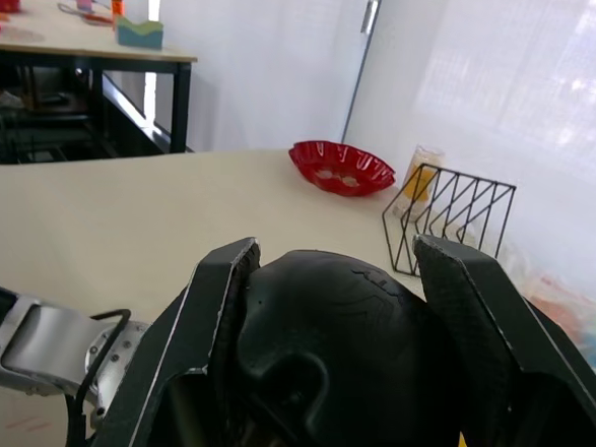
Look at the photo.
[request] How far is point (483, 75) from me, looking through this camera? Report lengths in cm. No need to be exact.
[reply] 90 cm
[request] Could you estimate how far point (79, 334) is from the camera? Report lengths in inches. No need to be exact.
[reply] 12 in
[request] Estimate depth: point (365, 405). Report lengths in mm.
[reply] 61 mm
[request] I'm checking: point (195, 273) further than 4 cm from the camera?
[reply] Yep
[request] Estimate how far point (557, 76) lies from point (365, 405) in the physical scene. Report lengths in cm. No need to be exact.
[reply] 95 cm
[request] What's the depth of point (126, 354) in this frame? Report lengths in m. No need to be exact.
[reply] 0.29 m
